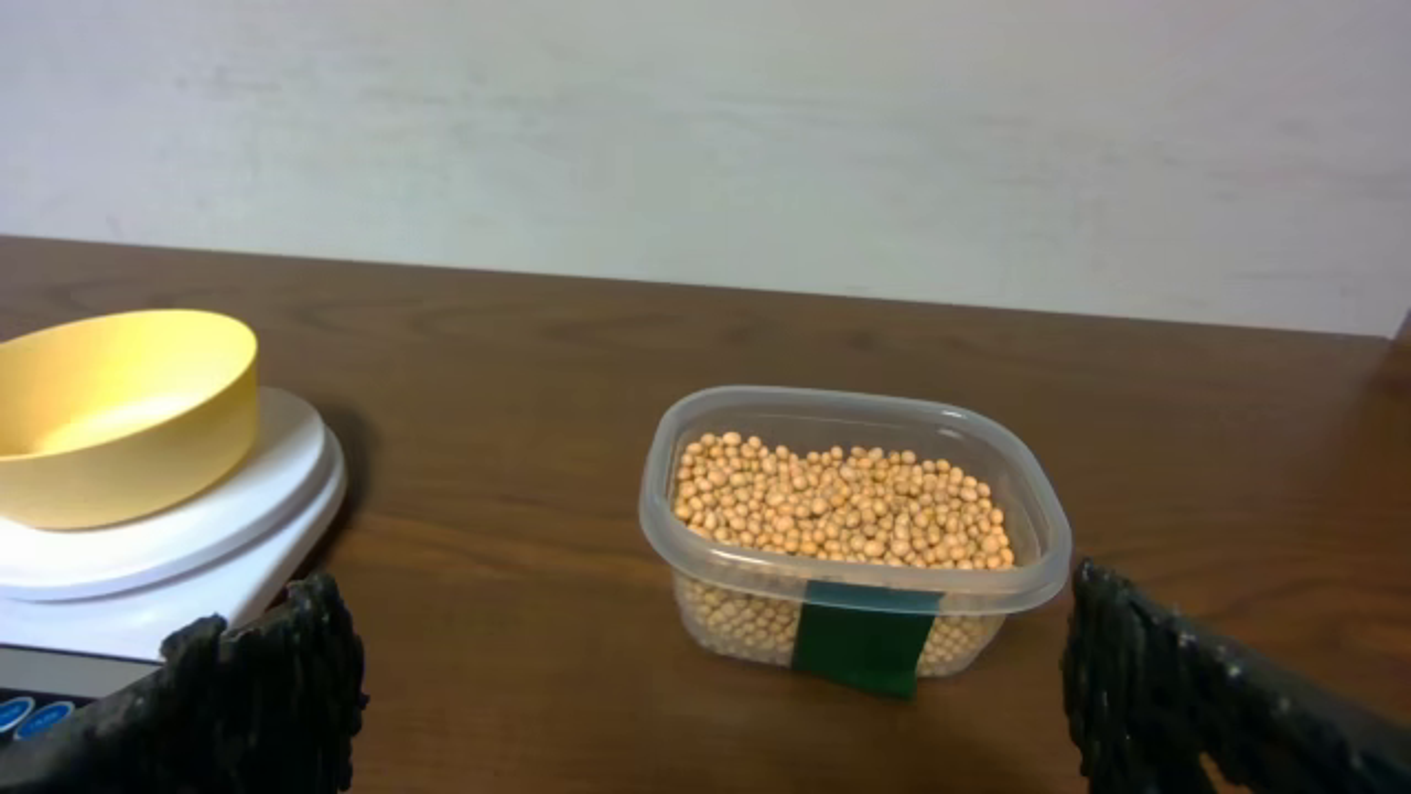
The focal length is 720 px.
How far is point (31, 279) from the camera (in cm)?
60.5
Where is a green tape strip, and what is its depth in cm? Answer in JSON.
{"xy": [860, 647], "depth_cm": 27.0}
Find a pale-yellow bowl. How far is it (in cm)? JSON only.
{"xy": [128, 404], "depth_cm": 34.3}
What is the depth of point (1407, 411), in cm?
47.5
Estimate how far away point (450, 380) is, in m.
0.48
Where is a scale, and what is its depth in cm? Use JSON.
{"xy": [111, 585], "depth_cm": 27.2}
